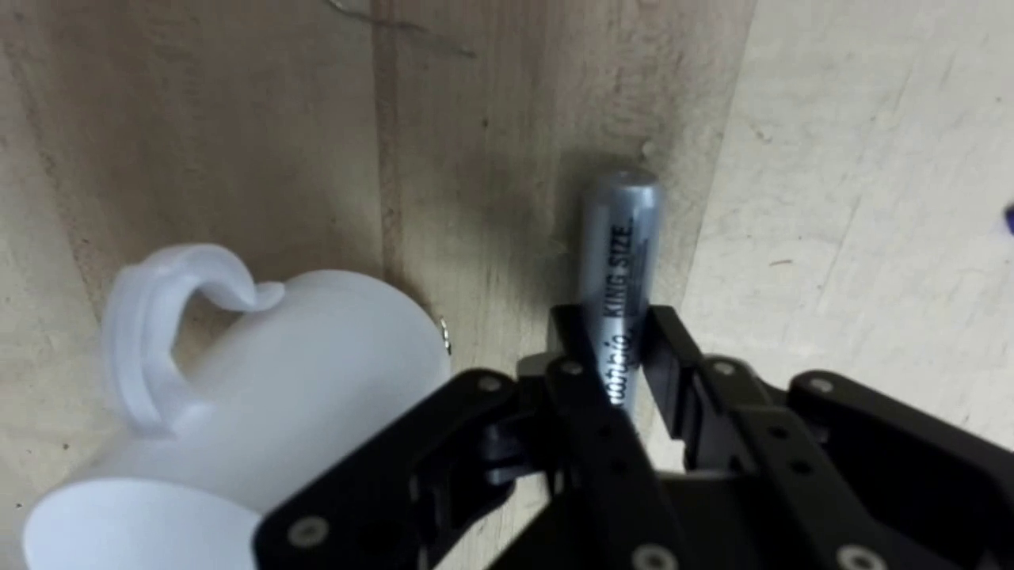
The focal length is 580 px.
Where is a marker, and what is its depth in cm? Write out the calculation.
Pixel: (621, 253)
Endpoints: (578, 284), (648, 292)
Apparent size = √((648 - 578)² + (292 - 284)²) = 70 px
True size ≈ 1.9 cm
Depth = focal length × true size / apparent size = 580 × 1.9 / 70 = 15.7 cm
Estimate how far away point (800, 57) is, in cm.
14.7
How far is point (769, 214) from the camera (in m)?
0.168
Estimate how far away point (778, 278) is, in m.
0.178
